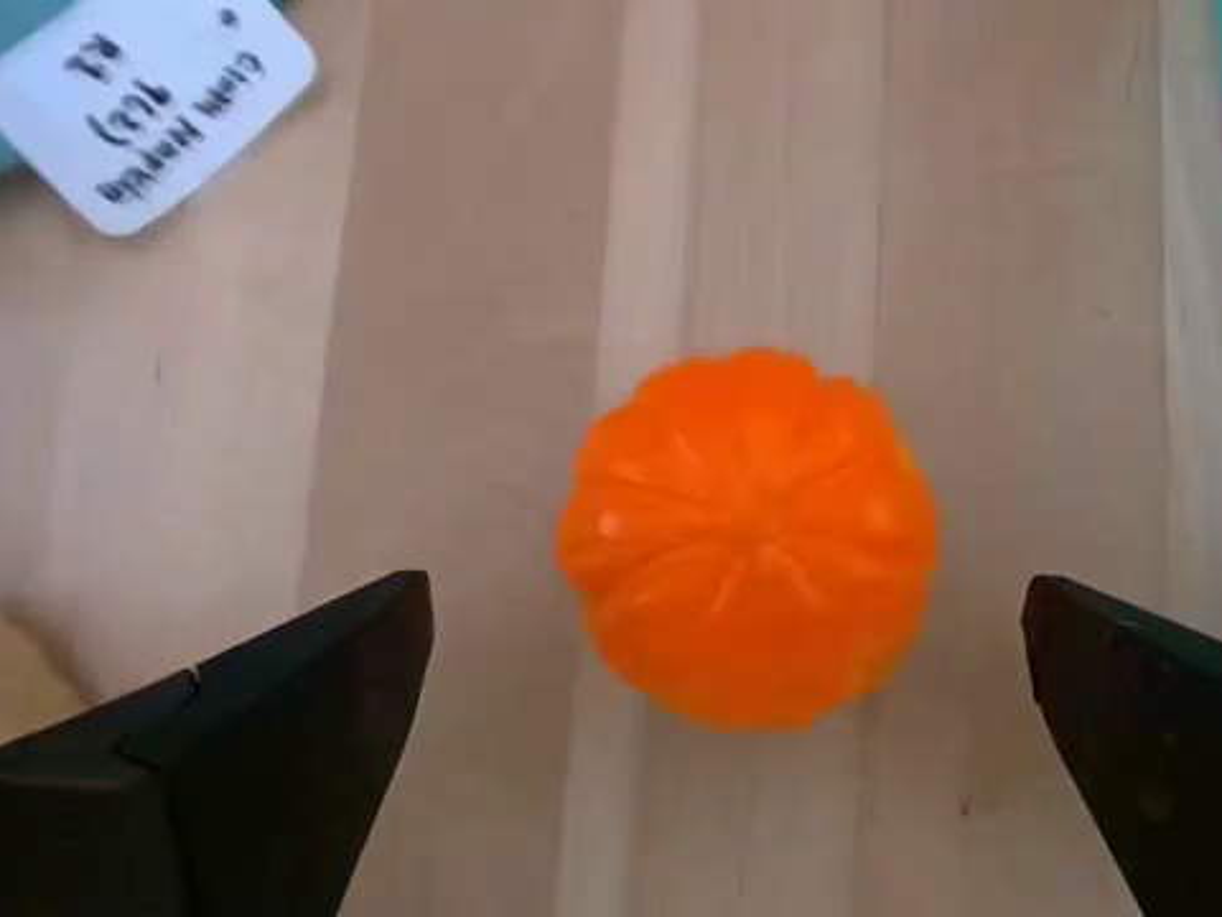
Is the ribbed orange fruit @ <747, 533> more than 4.4 inches in width?
=> No
